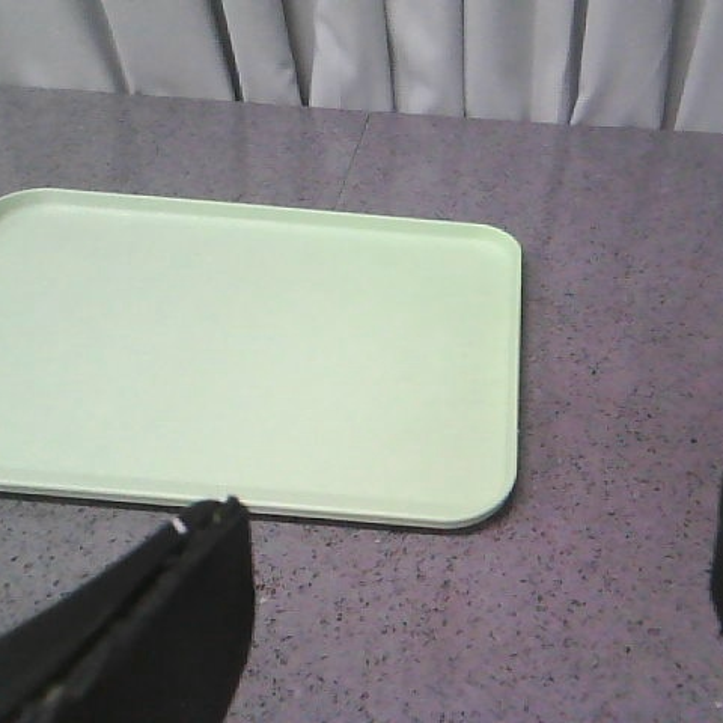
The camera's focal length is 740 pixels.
Q: By how much, and which way, is the tray @ (x=298, y=362) off to the side of the gripper in cm? Round it.
A: left by 10
Q: Along the line the hand is pointing, how far ahead of the fingertips does the tray @ (x=298, y=362) lie in cm? Round it. Just the number.
A: 30
